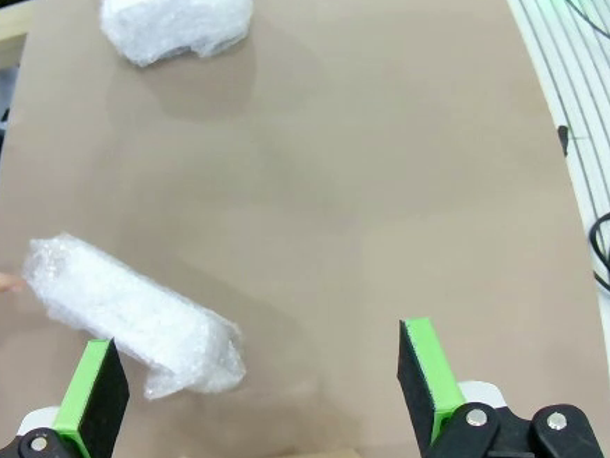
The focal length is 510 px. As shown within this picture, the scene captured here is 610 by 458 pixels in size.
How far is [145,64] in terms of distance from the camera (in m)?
0.515

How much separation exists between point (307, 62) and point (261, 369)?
31.0 centimetres

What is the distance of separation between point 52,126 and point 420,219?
39.5cm

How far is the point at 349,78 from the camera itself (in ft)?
1.651

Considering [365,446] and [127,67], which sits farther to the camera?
[127,67]

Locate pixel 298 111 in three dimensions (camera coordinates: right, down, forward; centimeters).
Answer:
(-0.6, -11.6, 49.2)

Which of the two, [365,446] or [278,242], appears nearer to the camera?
[365,446]

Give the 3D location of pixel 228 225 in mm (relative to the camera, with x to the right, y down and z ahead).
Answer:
(-69, -3, 456)

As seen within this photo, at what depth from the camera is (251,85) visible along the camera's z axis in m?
0.503

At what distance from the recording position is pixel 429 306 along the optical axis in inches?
16.91

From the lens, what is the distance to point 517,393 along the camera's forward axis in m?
0.403

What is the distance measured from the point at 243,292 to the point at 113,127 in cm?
22.3

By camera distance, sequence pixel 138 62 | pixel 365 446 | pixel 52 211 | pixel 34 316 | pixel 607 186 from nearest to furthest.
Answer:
pixel 365 446
pixel 34 316
pixel 52 211
pixel 138 62
pixel 607 186

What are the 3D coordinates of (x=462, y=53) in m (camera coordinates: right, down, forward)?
(0.175, -0.187, 0.512)

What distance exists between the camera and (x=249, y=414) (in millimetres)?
404

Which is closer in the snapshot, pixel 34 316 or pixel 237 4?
pixel 34 316

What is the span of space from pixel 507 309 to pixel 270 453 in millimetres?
239

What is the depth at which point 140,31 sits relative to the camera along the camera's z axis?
463mm

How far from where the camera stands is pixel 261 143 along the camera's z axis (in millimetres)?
482

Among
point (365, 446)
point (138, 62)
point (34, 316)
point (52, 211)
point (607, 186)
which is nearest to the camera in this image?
point (365, 446)

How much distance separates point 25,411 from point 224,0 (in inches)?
17.29

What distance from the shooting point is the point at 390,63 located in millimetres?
509

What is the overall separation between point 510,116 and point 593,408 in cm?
29.8
